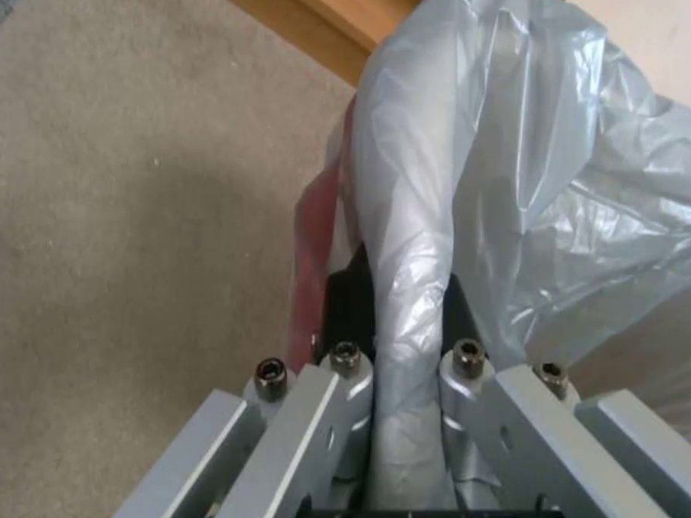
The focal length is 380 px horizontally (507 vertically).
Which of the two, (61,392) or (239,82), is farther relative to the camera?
(239,82)

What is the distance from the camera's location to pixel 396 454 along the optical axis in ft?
0.304

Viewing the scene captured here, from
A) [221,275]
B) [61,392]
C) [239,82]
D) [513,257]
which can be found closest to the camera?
[513,257]

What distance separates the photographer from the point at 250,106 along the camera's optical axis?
0.399 meters

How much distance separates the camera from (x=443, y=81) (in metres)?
0.108

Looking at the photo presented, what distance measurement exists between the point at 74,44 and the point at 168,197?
133mm

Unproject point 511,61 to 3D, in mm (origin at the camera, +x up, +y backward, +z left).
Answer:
(48, -120, -54)

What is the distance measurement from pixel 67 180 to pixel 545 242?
0.346 metres

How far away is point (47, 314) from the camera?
10.65 inches

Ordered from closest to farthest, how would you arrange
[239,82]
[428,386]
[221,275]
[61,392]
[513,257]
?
[428,386] < [513,257] < [61,392] < [221,275] < [239,82]

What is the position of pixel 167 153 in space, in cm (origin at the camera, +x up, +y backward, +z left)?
(7.3, -34.8, 16.4)

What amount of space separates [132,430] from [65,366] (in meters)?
0.057

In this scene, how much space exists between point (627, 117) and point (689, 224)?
0.177 ft

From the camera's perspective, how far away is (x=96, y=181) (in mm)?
315

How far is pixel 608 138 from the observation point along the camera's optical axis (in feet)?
0.450

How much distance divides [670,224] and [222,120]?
358mm

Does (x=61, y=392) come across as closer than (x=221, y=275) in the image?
Yes

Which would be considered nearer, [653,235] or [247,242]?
[653,235]

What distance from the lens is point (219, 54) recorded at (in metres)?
0.398

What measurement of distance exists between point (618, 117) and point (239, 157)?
0.321 metres

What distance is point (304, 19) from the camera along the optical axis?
41.9cm

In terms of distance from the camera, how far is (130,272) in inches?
11.99

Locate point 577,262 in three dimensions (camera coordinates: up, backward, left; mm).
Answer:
(-1, -159, -100)
